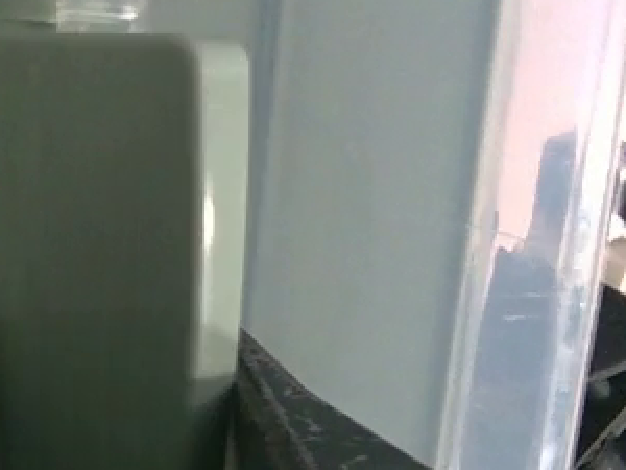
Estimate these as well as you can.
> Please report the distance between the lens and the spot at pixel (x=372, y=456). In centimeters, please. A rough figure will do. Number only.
9
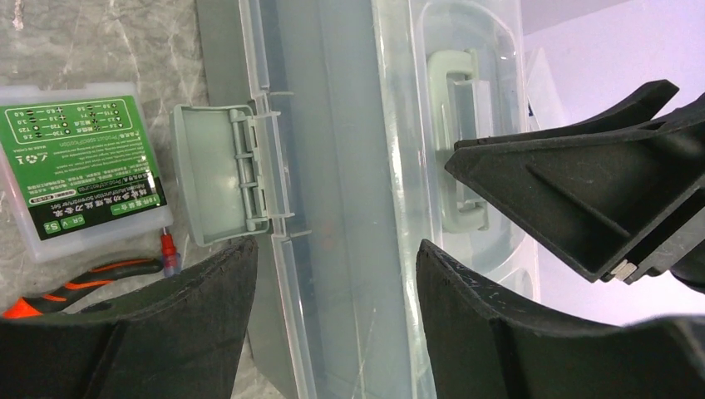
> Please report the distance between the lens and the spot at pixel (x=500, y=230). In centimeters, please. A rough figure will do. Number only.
25
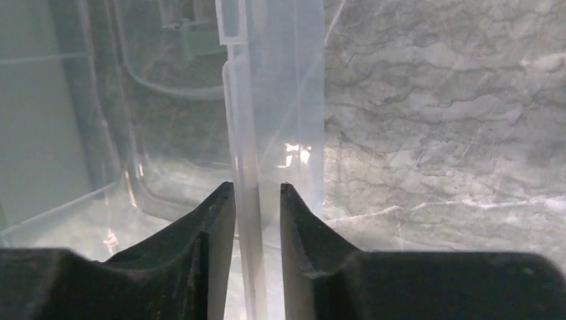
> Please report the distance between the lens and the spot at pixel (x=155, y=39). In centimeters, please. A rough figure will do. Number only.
25
